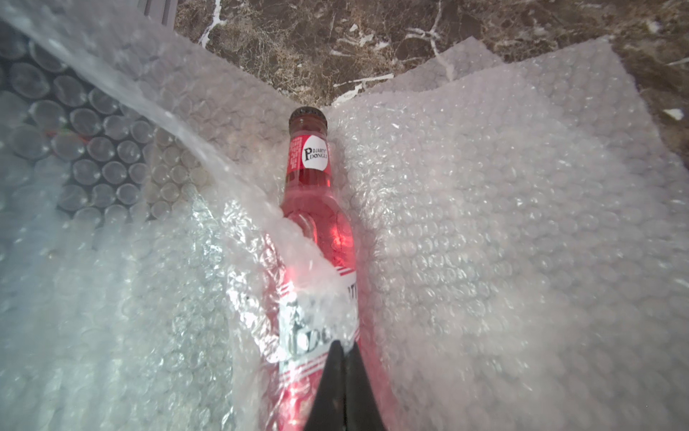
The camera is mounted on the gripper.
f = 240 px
Checking the surface at <530, 399> against the surface at <330, 99>, the farther from the camera turns out to be the surface at <330, 99>.
Checking the surface at <606, 399> against the surface at <183, 387>, the farther from the camera turns out to be the surface at <183, 387>.
Checking the surface at <259, 347> against the surface at <421, 190>, the farther from the camera turns out to be the surface at <421, 190>.
The camera sees the surface at <383, 330> at a depth of 6 inches.
The straight-line distance between the surface at <330, 99> and the surface at <530, 399> is 9 inches.
